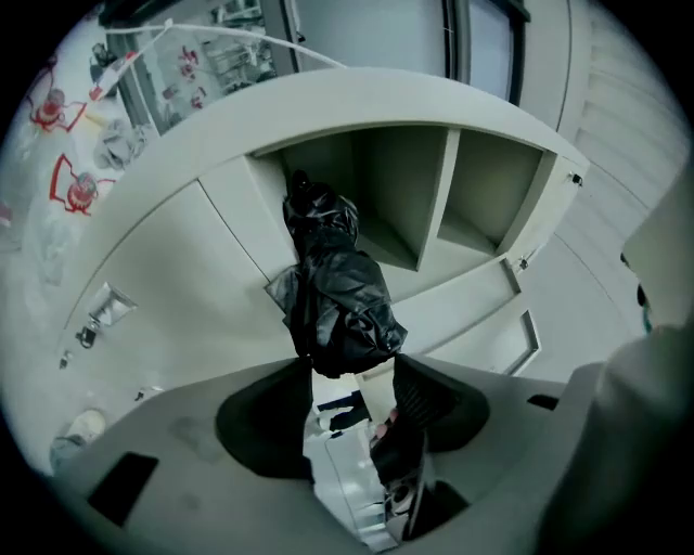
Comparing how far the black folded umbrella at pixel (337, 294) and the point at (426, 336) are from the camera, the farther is the point at (426, 336).
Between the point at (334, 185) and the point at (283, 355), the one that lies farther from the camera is the point at (334, 185).
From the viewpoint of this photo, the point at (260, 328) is 18.5 centimetres away.
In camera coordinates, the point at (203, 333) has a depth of 15.0 centimetres.
